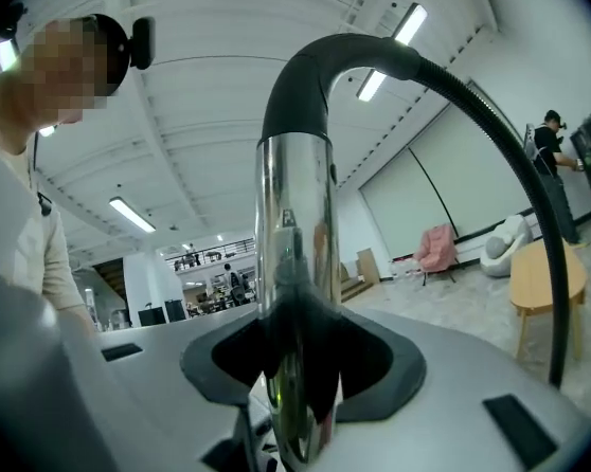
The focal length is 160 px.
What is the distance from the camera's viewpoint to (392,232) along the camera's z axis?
11.453 feet

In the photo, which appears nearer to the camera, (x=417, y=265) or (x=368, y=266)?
(x=417, y=265)

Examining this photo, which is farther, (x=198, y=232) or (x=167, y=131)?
(x=198, y=232)

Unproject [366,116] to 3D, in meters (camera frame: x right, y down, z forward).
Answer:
(1.170, -1.940, 2.098)

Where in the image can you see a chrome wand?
(296, 232)

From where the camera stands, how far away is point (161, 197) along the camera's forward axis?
2227mm

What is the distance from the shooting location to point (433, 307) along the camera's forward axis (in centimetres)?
157.6

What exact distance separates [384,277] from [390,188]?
2245 millimetres

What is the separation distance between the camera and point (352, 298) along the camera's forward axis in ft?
11.77

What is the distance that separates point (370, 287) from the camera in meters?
3.93

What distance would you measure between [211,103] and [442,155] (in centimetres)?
355.2

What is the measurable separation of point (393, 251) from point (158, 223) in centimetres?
539.2

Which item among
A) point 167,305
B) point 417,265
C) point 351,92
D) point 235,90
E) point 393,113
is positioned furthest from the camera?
point 167,305

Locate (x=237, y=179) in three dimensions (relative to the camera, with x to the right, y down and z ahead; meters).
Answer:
(-1.023, -0.991, 2.643)

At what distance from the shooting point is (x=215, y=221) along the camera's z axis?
3.69m

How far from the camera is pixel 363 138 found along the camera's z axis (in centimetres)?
260.8

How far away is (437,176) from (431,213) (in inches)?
28.16

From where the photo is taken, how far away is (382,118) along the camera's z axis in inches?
85.54
